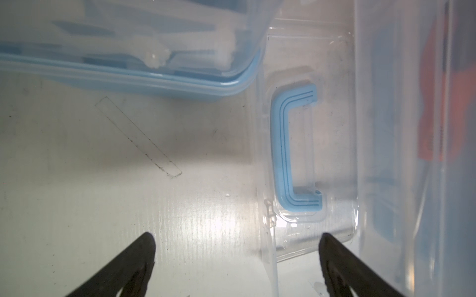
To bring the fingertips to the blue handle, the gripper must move 7.3 cm right, 5.1 cm up and 13.1 cm forward.
